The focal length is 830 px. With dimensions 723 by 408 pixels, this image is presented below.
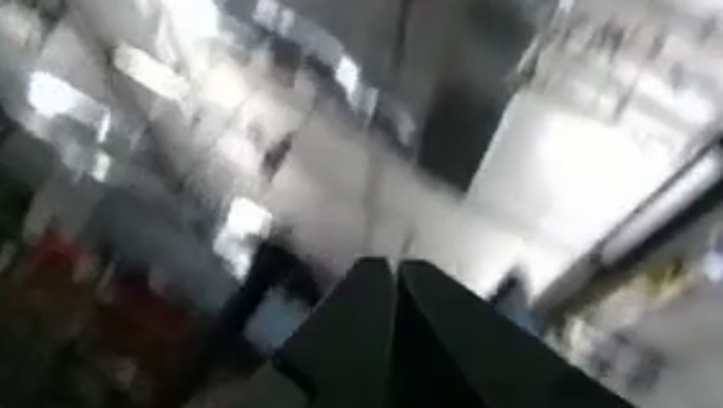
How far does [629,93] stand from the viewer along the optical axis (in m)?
2.505

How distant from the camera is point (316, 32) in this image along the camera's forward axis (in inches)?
118.43

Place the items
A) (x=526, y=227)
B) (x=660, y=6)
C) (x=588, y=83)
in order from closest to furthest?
(x=660, y=6) → (x=588, y=83) → (x=526, y=227)

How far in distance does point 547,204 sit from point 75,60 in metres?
2.238

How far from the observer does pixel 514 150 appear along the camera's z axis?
3.025 meters

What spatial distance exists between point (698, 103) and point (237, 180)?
7.784 feet

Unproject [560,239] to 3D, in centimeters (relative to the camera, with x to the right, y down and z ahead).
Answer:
(79.3, 13.9, 339.4)

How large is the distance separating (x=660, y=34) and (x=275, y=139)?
1.892 m

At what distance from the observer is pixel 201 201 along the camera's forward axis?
4234mm

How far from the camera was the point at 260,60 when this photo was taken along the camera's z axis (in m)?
3.261

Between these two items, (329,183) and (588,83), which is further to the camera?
(329,183)

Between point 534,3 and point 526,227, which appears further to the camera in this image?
point 526,227

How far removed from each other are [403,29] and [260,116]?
106.0cm

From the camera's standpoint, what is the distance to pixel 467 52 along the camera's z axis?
2.715m

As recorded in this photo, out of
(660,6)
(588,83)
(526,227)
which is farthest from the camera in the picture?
(526,227)

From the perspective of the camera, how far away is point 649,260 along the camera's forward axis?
3199 millimetres

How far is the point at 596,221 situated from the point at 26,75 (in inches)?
106.22

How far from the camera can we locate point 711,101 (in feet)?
7.769

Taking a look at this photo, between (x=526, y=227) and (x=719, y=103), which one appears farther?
(x=526, y=227)

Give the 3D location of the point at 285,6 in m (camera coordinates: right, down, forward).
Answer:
(-0.275, -0.715, 2.955)

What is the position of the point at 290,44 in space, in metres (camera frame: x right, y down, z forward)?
(-0.268, -0.602, 3.098)

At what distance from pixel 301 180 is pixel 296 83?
0.732 metres

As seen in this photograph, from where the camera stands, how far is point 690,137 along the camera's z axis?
2.553 metres
